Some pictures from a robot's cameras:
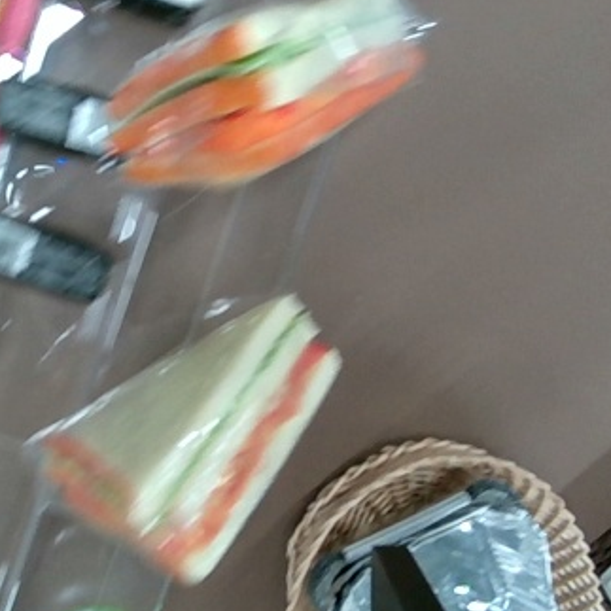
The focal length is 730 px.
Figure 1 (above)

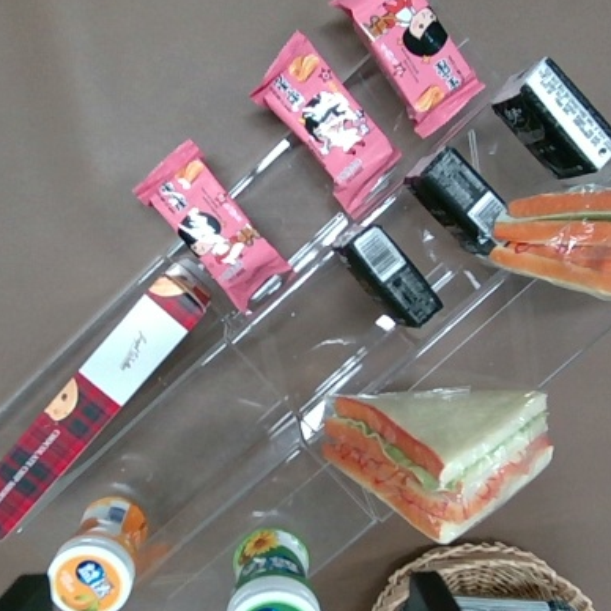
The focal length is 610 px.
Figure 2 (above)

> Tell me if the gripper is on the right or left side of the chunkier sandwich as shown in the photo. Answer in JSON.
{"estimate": "left"}
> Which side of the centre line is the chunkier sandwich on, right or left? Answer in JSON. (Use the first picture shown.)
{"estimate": "left"}
